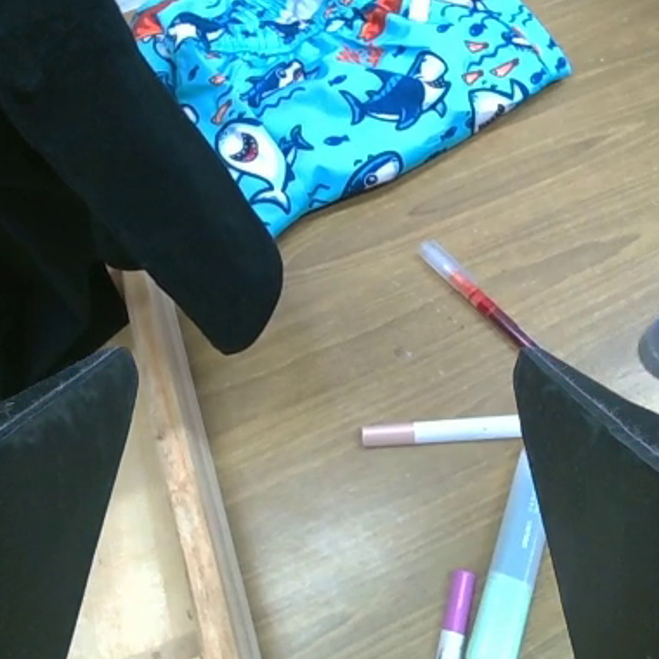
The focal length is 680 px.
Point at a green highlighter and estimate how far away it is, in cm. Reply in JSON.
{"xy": [514, 566], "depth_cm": 34.9}
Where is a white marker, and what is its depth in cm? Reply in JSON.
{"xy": [491, 427], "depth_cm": 39.2}
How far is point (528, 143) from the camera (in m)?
0.49
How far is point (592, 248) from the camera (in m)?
0.45
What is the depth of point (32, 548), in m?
0.10
